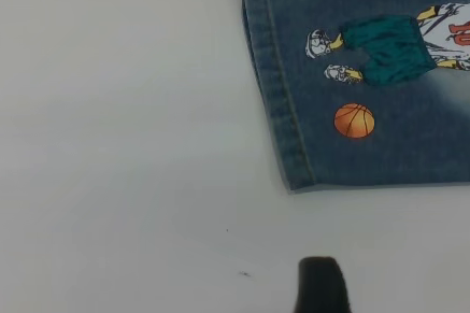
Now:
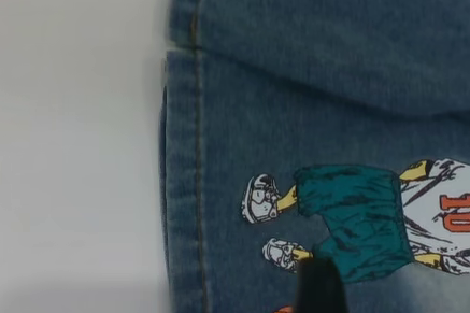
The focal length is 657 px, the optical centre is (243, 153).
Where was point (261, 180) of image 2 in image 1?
[316, 33]
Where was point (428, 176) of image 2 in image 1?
[437, 14]
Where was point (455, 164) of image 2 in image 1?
[457, 5]
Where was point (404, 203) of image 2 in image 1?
[423, 34]
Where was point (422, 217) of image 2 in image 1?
[437, 40]
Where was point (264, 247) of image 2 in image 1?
[325, 71]
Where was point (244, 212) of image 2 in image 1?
[308, 53]
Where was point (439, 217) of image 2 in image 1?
[450, 38]
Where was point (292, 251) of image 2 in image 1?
[345, 70]
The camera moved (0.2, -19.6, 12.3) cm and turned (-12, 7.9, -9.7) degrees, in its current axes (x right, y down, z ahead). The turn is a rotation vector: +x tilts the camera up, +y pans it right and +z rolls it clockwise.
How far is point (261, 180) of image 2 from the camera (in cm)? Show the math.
Match in image 1: (316, 33)
Lens distortion: small
With the camera's turn undone = (316, 33) rotated by (12, -7.9, 9.7) degrees = (259, -108)
Parallax in y = -108 - 180 = -288 px
Pixels from centre = -108 - 153 = -261 px
Depth = (focal length * move down - pixels from centre * move ahead) / parallax = (657 * (-19.6) - (-261) * 12.3) / (-288) = (-12877.2 - (-3210.3)) / (-288) = -9666.9 / (-288) = 33.6 cm
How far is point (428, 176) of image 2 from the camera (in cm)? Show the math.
Match in image 1: (437, 14)
Lens distortion: small
With the camera's turn undone = (437, 14) rotated by (12, -7.9, 9.7) degrees = (384, -101)
Parallax in y = -101 - 176 = -277 px
Pixels from centre = -101 - 153 = -254 px
Depth = (focal length * move down - pixels from centre * move ahead) / parallax = (657 * (-19.6) - (-254) * 12.3) / (-277) = (-12877.2 - (-3124.2)) / (-277) = -9753 / (-277) = 35.2 cm
